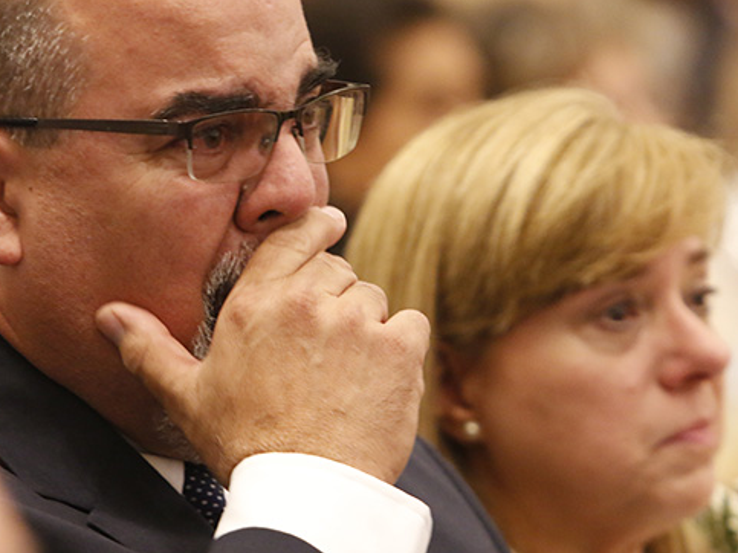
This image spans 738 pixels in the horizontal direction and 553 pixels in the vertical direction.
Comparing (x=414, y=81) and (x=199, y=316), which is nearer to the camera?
(x=199, y=316)

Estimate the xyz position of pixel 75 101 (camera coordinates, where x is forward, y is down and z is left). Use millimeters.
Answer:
(3220, -189, 317)

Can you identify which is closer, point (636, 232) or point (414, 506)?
point (414, 506)

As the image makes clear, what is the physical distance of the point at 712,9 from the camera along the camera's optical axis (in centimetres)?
975

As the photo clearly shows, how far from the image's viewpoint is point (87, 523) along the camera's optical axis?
10.0 ft

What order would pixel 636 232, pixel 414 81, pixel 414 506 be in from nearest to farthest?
pixel 414 506, pixel 636 232, pixel 414 81

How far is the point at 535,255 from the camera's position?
426 cm

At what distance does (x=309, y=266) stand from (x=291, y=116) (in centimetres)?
19

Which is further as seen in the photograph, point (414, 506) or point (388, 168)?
point (388, 168)

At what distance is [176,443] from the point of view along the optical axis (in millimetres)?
3322

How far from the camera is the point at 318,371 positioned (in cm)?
309

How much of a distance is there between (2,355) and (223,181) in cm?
31

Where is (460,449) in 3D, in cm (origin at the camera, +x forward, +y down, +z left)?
(463, 27, -14)

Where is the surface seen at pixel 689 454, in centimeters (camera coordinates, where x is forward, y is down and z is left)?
(437, 26, -47)

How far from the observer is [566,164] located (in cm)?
433

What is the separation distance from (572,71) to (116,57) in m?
5.04

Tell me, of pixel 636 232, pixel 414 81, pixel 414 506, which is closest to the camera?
pixel 414 506

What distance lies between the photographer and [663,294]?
440cm

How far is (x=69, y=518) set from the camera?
9.97 ft

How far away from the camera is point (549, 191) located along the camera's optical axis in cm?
427

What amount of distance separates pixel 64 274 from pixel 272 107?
307 millimetres

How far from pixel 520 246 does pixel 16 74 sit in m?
1.20

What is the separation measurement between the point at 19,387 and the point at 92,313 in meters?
0.12
